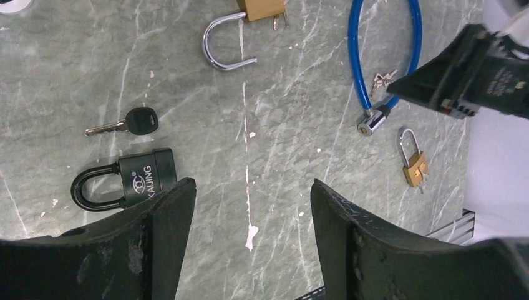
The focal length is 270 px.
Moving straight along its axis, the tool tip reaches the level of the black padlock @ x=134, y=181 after 5.1 centimeters.
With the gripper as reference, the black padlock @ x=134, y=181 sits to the left.
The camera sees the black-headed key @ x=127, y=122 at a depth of 25.4 centimeters.
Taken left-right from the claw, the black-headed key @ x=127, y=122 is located 12.4 centimeters left.
